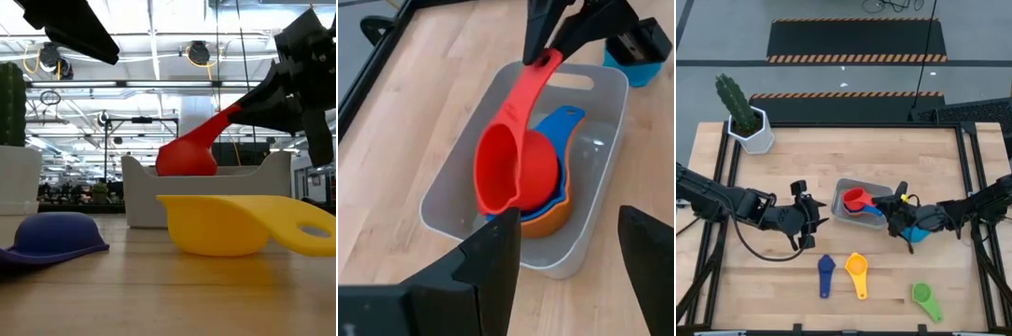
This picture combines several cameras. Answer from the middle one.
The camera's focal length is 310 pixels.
1. the blue cup at (563, 123) or the orange cup at (554, 215) closer to fingers
Reply in plain English.
Considering the blue cup at (563, 123) and the orange cup at (554, 215), the one nearest the gripper tips turns out to be the orange cup.
